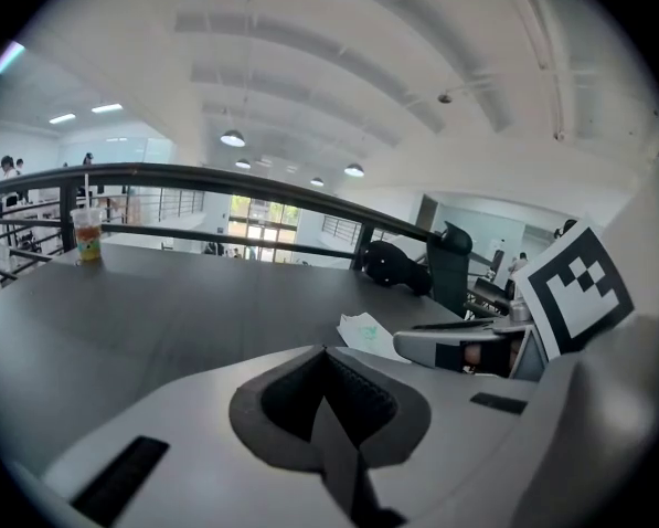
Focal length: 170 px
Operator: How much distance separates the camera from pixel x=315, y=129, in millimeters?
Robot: 4331 millimeters
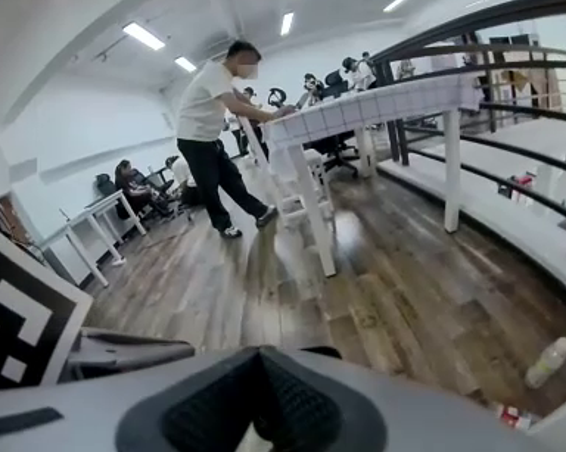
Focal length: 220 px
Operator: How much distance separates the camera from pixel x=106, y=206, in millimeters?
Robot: 2367 millimeters
